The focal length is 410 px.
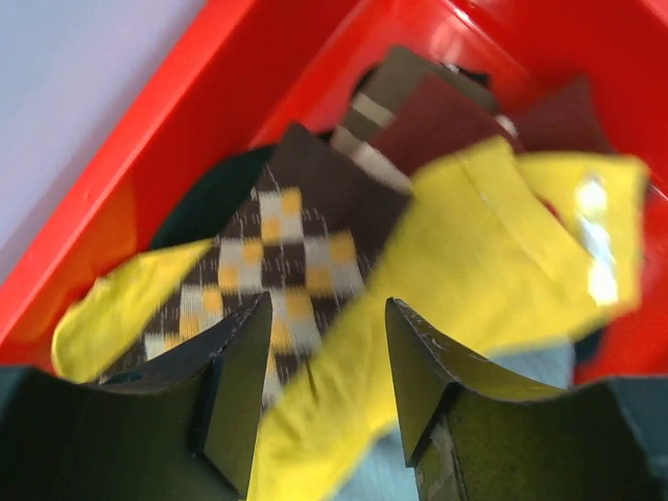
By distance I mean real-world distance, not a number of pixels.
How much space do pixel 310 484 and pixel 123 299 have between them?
0.126m

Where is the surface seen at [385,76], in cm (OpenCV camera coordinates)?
(2.3, -8.3, 18.9)

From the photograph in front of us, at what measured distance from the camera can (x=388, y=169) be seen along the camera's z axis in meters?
0.177

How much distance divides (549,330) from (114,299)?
0.202 meters

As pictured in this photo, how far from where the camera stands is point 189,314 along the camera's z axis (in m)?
0.191

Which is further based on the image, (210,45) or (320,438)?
(320,438)

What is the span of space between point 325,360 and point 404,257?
55 mm

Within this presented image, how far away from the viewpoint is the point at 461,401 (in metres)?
0.068

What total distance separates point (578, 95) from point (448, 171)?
6.9cm

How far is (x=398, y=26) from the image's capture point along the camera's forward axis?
205mm

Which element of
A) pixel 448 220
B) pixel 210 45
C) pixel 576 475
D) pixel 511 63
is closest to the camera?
pixel 576 475

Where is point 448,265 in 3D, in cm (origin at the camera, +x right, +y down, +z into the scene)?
(4.6, 0.5, 16.7)

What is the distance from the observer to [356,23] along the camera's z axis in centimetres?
20.5

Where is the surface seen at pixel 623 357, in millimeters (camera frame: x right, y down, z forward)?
(157, 56, 219)

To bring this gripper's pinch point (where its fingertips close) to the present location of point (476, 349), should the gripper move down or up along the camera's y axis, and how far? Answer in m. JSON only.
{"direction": "down", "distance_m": 0.021}

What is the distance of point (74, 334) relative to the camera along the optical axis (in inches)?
7.69

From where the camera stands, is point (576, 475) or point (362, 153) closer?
point (576, 475)

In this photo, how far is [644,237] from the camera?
21.0 cm

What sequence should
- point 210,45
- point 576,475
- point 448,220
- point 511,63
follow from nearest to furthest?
point 576,475 < point 210,45 < point 448,220 < point 511,63

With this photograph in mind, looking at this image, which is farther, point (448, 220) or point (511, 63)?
point (511, 63)

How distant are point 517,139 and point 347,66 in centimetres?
9.5

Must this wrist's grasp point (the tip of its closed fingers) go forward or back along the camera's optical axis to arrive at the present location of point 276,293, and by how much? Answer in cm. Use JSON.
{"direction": "forward", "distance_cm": 3.2}

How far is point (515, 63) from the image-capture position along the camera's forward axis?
0.647 ft

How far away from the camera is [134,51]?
141 mm

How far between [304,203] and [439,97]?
0.242ft

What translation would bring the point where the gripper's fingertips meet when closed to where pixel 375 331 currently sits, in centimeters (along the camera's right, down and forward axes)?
(1.9, 1.3, 2.3)

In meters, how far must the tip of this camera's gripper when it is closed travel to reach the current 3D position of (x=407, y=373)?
0.045
